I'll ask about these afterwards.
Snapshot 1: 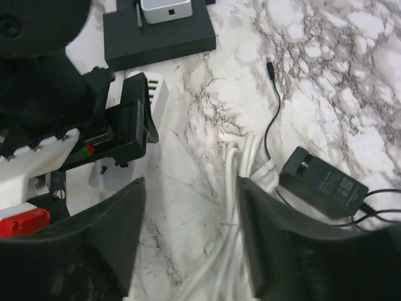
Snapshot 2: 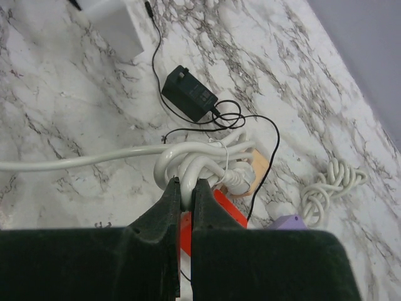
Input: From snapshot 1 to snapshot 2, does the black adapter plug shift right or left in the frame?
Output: left
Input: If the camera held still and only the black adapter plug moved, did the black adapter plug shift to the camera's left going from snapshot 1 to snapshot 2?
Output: yes
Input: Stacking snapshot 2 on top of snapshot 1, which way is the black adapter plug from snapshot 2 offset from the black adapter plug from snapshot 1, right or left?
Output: left
